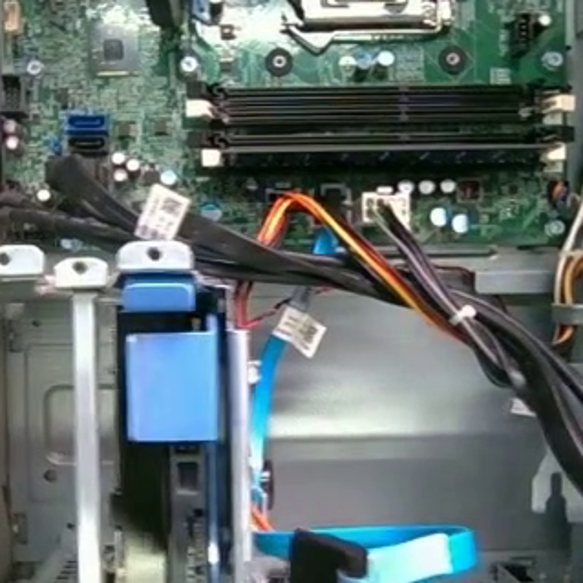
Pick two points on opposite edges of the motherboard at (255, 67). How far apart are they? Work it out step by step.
True size ≈ 24.4 cm
Edge pixels: (0, 67), (565, 67)
Size in the image = 565 - 0 = 565 px
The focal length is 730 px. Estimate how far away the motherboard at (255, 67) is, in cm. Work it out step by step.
Depth = focal length · true size / size in the image = 730 · 24.4 / 565 = 31.5 cm
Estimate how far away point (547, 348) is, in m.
0.252
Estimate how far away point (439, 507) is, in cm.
33.5
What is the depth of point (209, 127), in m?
0.303
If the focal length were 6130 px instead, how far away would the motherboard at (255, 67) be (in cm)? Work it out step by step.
Depth = focal length · true size / size in the image = 6130 · 24.4 / 565 = 264.7 cm
